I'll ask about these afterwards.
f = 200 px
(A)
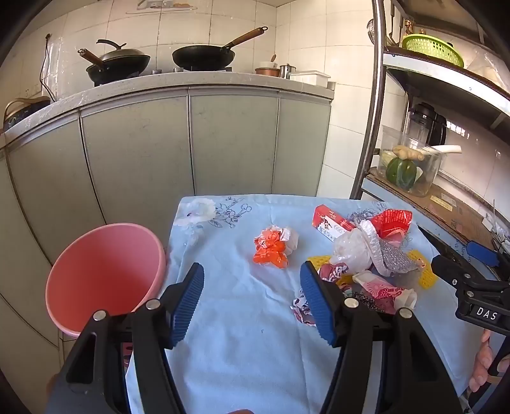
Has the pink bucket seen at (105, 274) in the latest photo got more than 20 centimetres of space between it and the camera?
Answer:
yes
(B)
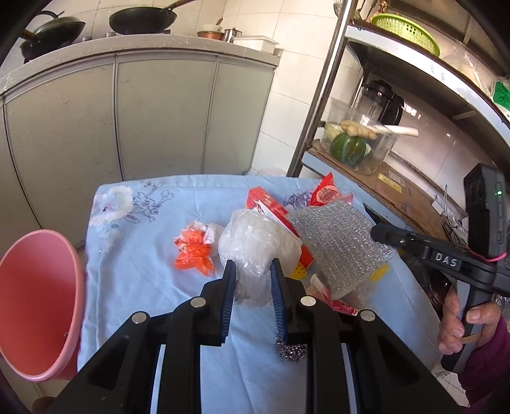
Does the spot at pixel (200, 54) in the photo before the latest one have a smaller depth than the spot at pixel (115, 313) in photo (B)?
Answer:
no
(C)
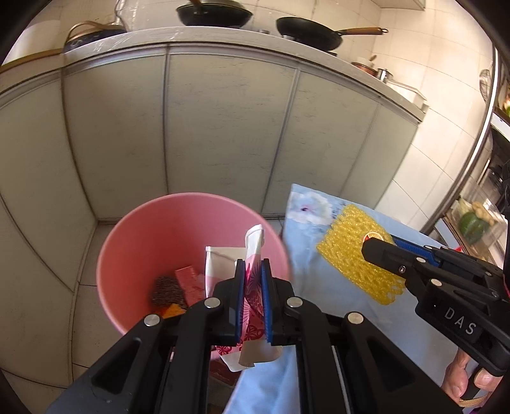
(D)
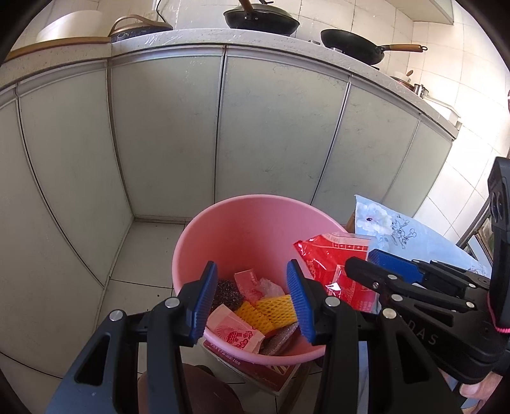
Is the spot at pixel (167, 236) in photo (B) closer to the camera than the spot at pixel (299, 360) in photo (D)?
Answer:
no
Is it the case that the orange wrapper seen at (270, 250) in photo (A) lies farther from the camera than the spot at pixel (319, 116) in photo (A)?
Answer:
no
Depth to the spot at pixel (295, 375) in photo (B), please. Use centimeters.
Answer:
14.8 centimetres
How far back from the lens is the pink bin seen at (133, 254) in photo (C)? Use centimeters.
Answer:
23.6 centimetres
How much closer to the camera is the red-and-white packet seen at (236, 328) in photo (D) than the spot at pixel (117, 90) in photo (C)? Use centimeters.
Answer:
13.8 centimetres
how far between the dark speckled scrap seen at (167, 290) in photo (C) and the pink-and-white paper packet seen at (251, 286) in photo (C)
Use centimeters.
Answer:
25.1 centimetres
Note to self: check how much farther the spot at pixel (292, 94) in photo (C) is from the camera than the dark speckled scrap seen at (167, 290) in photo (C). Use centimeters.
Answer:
23.8 centimetres
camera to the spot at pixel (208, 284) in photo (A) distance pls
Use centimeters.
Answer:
23.1 centimetres
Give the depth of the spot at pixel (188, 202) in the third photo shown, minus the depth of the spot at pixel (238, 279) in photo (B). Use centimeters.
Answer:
16.7 centimetres
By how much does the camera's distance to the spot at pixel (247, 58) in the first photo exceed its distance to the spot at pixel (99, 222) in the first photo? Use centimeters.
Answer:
44.4 centimetres
